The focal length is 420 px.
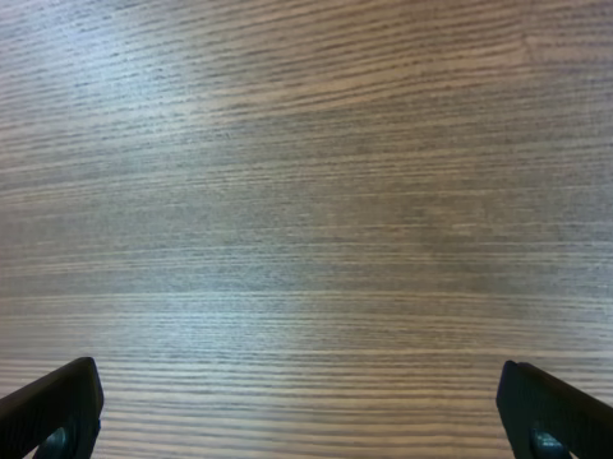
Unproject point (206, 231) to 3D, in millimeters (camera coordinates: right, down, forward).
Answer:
(-48, 1, 201)

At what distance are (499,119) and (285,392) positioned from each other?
17.2 centimetres

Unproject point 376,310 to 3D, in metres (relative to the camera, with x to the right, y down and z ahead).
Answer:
(0.033, 0.038, 0.196)

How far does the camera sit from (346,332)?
0.204 meters

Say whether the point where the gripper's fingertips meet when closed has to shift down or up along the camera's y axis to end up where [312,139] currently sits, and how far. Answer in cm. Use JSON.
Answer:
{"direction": "up", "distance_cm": 7.2}

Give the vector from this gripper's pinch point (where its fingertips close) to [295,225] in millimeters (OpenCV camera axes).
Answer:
(-5, -37, 94)

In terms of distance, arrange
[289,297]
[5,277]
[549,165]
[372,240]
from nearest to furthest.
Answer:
[549,165]
[372,240]
[289,297]
[5,277]

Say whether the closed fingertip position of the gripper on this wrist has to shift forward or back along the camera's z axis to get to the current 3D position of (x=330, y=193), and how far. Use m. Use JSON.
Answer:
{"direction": "forward", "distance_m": 0.085}

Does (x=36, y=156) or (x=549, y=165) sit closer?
(x=549, y=165)

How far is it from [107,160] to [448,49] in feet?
0.518

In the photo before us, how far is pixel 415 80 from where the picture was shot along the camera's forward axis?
15.6 centimetres

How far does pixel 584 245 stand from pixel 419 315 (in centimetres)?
7.4

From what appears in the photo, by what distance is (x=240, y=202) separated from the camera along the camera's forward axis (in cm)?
19.1

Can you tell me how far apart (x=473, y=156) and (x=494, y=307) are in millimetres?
70

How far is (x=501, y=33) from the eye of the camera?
0.145 metres

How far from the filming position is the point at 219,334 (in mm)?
222

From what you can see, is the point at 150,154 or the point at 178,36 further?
the point at 150,154

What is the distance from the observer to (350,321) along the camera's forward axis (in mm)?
202

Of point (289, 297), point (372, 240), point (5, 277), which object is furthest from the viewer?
point (5, 277)

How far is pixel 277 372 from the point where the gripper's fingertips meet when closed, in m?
0.137

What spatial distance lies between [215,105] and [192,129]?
0.052 feet

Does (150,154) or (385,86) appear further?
(150,154)

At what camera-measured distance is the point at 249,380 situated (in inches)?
9.05

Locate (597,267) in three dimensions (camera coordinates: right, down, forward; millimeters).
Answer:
(119, 15, 167)

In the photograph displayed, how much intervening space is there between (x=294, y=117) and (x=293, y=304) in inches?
3.53

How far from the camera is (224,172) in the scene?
0.187 meters

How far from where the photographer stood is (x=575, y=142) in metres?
0.152
